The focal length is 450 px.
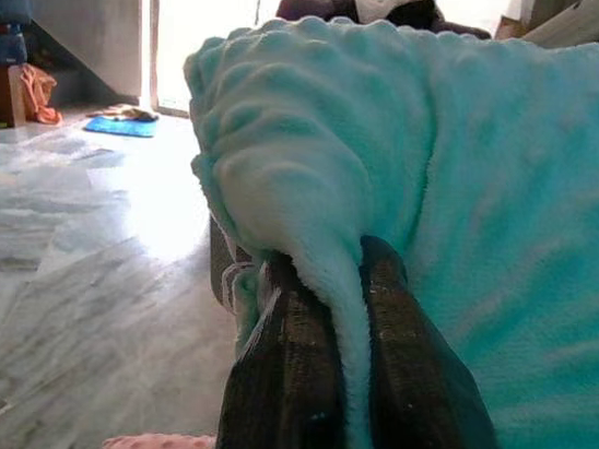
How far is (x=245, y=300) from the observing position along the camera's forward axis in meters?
0.104

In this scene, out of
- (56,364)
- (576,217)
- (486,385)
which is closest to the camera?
(486,385)

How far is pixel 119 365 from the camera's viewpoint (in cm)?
93.9

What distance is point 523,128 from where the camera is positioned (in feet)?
0.420

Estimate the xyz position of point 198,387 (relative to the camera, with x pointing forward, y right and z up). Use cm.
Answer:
(91.7, -21.0, -34.0)

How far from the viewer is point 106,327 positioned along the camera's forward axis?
40.73 inches

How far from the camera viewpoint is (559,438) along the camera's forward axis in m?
0.086

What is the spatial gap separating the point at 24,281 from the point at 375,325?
129.7 cm

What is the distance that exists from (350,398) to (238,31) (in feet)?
0.448

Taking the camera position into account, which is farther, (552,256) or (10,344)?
(10,344)

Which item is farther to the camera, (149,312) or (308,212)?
(149,312)

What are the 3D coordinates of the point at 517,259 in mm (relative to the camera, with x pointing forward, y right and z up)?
(107, 53, -9)

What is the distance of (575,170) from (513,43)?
0.053 meters

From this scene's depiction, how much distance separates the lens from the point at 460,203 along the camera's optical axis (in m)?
0.113

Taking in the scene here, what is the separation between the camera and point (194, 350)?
101.2 centimetres

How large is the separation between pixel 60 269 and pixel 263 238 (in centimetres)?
130.7

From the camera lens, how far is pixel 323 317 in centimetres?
6.6

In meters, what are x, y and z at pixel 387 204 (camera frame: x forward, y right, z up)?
(0.107, 0.021, 0.005)

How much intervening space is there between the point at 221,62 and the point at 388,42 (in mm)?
55

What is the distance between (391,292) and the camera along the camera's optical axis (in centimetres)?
6.8

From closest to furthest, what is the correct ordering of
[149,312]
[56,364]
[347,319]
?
[347,319] → [56,364] → [149,312]

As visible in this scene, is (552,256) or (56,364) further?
(56,364)
